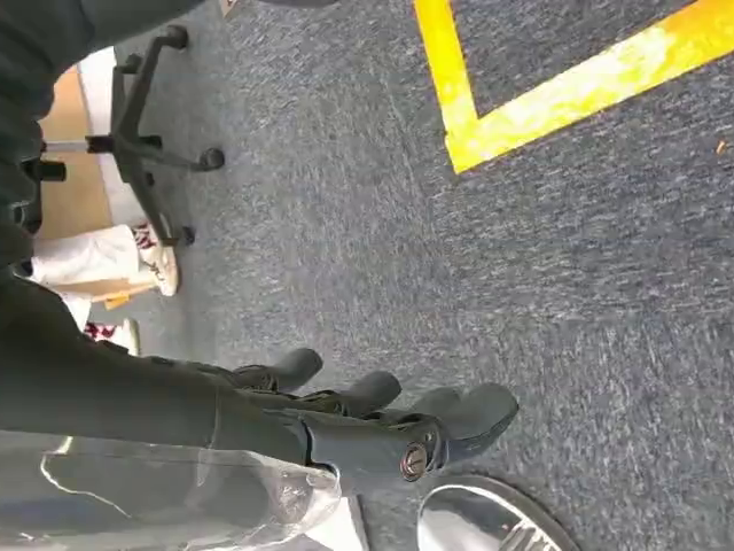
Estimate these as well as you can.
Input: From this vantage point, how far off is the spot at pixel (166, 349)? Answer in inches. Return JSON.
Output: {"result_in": 71.0}
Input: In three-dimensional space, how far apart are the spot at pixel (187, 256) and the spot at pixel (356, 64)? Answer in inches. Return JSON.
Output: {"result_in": 35.4}
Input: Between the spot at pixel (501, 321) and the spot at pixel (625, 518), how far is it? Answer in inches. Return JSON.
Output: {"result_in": 11.9}
